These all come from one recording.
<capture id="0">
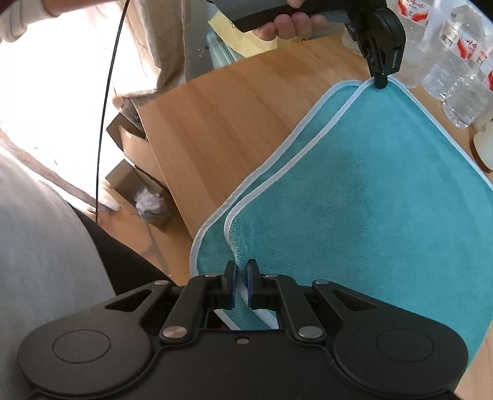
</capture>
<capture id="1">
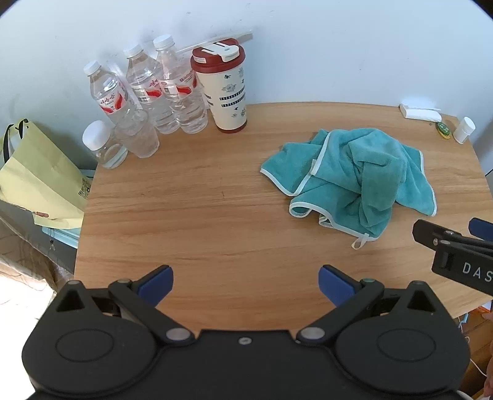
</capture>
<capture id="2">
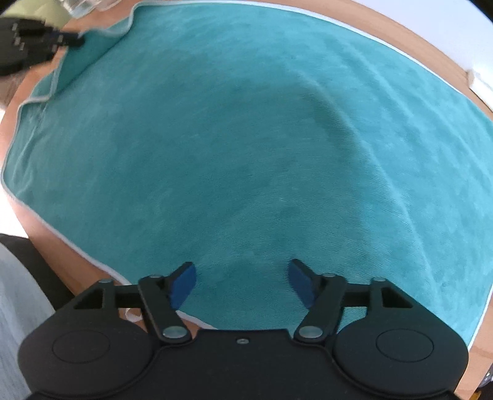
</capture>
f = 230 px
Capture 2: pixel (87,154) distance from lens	18.2 cm.
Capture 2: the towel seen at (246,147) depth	16.6 cm.
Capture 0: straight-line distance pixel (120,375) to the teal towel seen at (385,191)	24.7 cm.
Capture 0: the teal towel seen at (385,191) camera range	20.6 cm.
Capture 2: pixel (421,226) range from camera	15.3 cm.
